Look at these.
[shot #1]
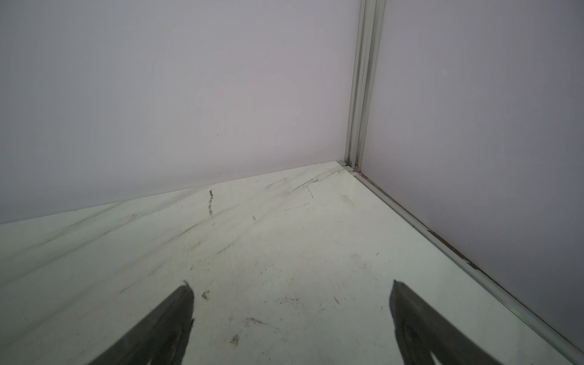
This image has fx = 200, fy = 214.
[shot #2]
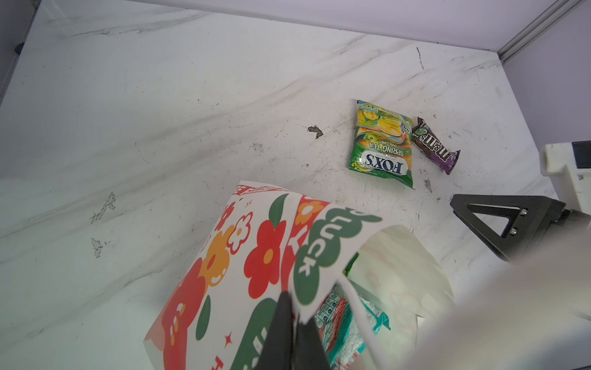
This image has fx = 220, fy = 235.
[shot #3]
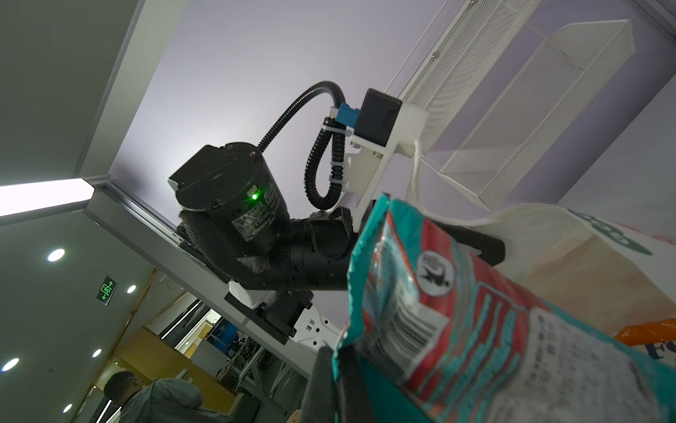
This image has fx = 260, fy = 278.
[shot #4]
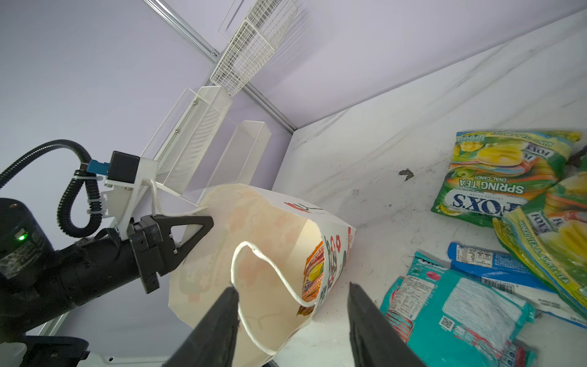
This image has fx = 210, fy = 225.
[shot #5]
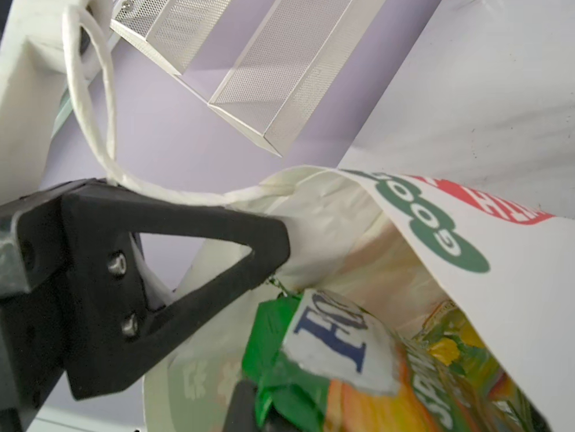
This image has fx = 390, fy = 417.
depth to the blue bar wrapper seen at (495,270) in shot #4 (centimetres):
27
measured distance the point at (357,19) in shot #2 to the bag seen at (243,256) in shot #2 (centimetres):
63
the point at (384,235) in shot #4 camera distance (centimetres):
41
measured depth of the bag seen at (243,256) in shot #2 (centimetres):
14
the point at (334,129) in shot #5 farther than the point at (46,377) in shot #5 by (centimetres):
55
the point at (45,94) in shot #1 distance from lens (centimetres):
29
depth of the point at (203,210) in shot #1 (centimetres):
34
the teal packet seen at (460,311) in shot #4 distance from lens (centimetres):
25
